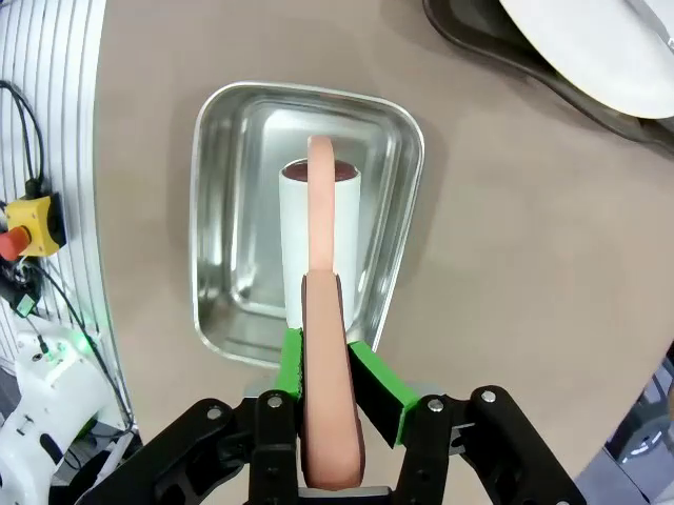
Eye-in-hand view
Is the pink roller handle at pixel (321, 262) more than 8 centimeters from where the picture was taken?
Yes
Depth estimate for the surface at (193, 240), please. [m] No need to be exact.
0.22 meters
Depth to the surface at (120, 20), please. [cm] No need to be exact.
22 centimeters
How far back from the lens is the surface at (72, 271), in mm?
482 millimeters
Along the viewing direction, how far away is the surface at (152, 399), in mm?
368 millimeters
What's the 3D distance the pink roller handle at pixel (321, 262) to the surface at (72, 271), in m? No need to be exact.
0.51 meters
